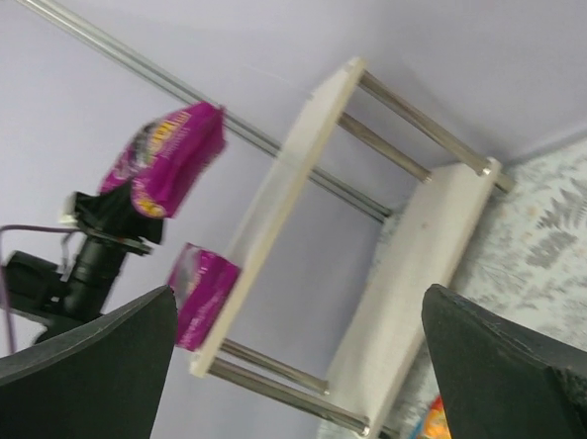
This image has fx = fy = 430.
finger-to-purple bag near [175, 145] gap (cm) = 35.5
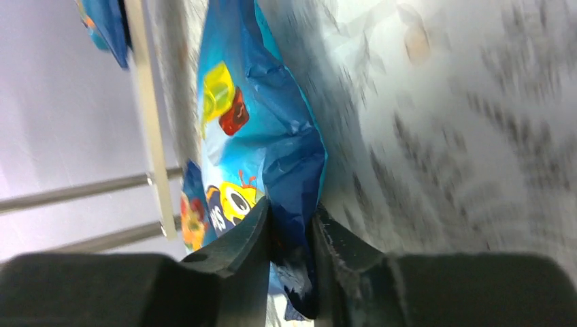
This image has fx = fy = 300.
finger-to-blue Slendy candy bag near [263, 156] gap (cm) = 2.8
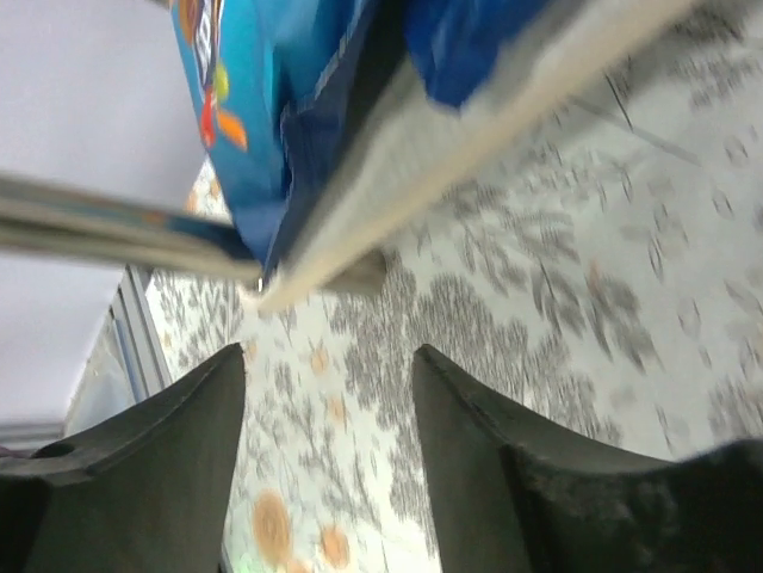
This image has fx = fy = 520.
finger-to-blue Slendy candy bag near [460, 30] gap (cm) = 8.9
